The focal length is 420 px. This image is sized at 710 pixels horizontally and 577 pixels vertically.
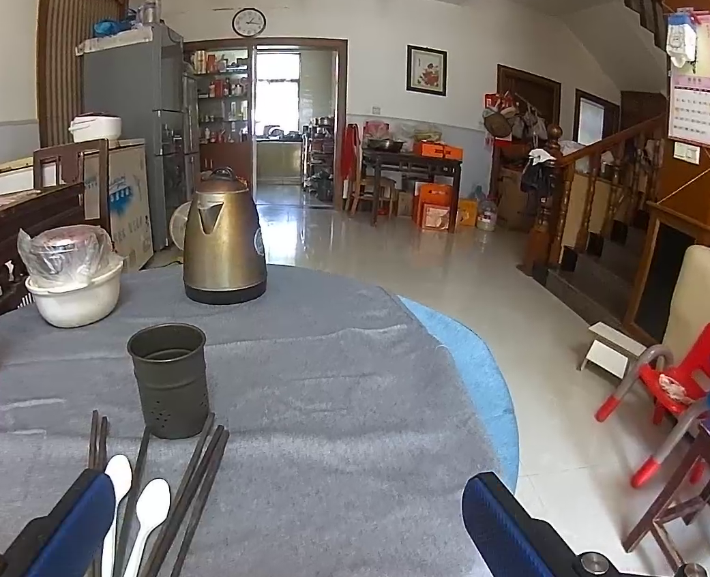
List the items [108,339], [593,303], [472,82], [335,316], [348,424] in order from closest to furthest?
[348,424] < [108,339] < [335,316] < [593,303] < [472,82]

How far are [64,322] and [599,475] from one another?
1622 millimetres

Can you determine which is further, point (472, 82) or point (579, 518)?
point (472, 82)

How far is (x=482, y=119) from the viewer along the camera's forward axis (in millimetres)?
4542

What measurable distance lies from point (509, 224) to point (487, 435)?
4.586 meters

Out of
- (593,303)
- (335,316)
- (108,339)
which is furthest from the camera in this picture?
(593,303)

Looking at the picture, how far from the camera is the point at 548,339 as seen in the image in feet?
7.058

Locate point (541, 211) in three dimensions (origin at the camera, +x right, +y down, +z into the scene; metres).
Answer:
(1.490, -0.644, 3.071)

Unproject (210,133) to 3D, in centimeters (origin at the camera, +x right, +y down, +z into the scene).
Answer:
(-152.9, -177.9, 427.3)

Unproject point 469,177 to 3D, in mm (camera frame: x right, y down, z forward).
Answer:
(1365, -1314, 4710)

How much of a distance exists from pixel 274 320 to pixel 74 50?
3.065 m

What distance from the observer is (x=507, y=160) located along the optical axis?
183.45 inches

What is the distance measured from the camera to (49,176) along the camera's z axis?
145.0cm

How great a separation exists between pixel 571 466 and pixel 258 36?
468.0 centimetres

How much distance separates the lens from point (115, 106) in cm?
251.6

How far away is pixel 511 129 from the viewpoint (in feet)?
15.022

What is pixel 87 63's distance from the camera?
2351 mm

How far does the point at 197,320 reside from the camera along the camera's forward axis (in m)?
0.650

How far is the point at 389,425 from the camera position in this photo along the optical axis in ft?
1.476

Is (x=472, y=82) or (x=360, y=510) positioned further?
(x=472, y=82)

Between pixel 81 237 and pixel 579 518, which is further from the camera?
pixel 579 518

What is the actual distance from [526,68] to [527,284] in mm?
3113

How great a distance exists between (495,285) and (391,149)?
6.358ft
